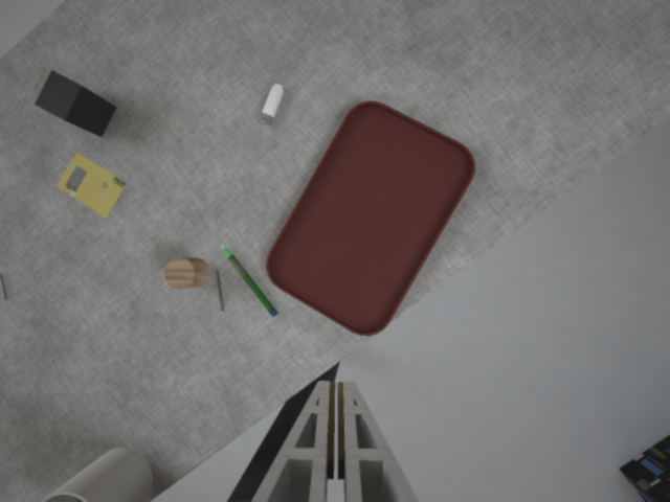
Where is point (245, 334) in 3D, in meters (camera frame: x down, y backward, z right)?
(0.104, -0.403, -0.111)

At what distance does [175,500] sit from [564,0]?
1.861 meters

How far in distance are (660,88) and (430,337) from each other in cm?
101.4

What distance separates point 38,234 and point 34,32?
11.00 inches

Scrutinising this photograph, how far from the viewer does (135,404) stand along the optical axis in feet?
1.364

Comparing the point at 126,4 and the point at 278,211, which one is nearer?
the point at 278,211

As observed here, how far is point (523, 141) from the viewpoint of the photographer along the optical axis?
37.5 centimetres

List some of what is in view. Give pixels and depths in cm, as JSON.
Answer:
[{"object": "block", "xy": [75, 104], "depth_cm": 38.1}, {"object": "cylinder", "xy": [186, 272], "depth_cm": 37.6}, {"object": "plug", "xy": [271, 104], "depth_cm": 39.9}, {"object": "pen", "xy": [250, 282], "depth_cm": 39.6}, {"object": "tray", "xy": [370, 217], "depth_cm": 38.8}, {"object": "card", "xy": [91, 184], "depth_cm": 43.0}]

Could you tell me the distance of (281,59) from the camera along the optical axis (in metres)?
0.408

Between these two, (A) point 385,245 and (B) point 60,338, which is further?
(B) point 60,338

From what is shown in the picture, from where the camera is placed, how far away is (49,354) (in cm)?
43.0

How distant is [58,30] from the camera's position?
44.3cm

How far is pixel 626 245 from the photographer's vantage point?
3.853 ft

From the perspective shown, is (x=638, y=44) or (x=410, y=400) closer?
(x=638, y=44)

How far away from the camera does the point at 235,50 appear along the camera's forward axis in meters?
0.415

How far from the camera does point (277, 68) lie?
0.408 m

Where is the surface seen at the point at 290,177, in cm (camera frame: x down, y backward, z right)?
(-9.2, -40.3, -5.5)

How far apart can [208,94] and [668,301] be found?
1.586m
